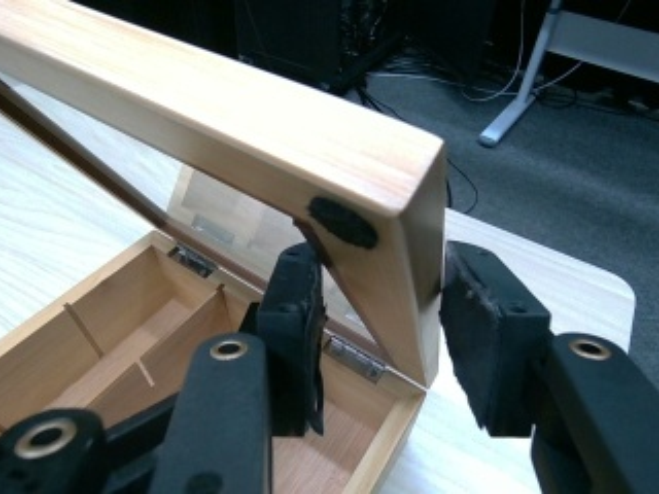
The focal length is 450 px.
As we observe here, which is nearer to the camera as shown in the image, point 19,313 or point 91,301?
point 91,301

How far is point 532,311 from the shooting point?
2.80 inches

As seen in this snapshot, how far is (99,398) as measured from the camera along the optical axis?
25.2 centimetres

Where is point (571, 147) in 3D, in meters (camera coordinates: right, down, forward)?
(0.927, -0.382, 1.674)

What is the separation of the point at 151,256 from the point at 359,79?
177.0cm

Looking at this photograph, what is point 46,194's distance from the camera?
475 millimetres

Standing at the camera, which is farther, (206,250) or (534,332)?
(206,250)

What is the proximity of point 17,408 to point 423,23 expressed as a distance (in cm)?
205.7

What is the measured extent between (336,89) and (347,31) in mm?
231

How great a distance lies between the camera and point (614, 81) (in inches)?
75.22

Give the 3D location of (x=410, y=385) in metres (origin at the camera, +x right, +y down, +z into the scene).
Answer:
(0.046, 0.079, 0.252)

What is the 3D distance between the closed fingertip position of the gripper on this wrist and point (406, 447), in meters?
0.239

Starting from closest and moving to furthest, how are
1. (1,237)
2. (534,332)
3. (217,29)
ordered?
(534,332), (1,237), (217,29)

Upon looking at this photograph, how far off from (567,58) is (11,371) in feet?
7.157

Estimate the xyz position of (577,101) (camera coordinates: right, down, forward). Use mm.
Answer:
(1092, -639, 1919)

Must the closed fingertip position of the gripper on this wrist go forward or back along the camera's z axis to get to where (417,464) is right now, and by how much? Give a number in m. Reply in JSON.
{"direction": "forward", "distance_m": 0.187}

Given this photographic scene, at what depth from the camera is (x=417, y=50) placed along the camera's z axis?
2.171 metres

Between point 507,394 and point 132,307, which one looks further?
point 132,307

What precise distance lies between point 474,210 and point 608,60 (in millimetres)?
824

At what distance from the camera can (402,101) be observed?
1873 millimetres

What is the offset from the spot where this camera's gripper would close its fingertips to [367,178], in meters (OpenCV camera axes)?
(-0.007, -0.016, -0.049)

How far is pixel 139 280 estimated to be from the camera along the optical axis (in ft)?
1.095

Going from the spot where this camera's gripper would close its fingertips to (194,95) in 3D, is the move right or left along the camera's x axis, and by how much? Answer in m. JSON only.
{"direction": "left", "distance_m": 0.035}

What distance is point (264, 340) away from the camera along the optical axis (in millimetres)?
73

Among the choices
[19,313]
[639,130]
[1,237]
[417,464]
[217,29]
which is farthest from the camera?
[639,130]

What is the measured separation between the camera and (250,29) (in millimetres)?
1684

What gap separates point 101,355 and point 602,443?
1.158 ft
